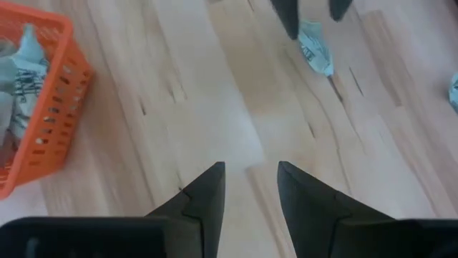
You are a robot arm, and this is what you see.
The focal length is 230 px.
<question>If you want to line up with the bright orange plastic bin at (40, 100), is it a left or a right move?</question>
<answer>left</answer>
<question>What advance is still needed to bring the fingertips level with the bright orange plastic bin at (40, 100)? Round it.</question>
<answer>3 centimetres</answer>
